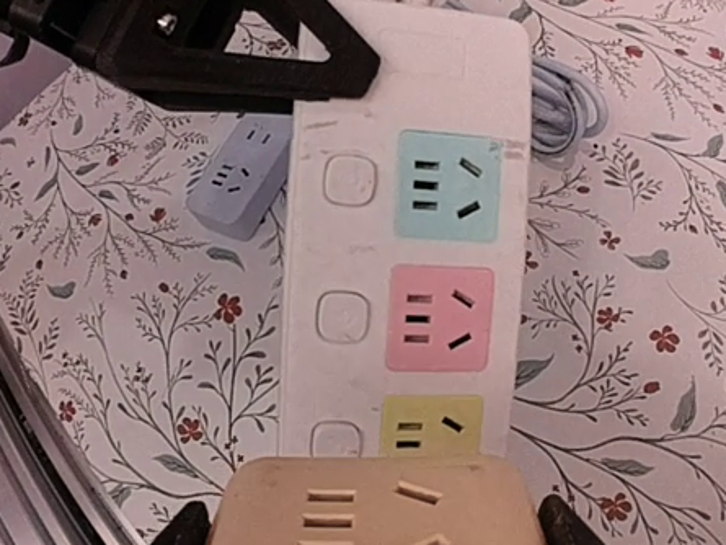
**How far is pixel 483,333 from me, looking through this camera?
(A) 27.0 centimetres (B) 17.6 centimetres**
B

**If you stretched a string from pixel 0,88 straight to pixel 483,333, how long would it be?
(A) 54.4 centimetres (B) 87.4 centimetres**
A

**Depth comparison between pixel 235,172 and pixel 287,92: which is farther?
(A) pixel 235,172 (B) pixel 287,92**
A

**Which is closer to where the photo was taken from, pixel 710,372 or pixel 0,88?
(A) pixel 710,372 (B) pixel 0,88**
A

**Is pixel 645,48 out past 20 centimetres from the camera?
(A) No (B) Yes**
B

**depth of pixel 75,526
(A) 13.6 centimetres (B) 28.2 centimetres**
B

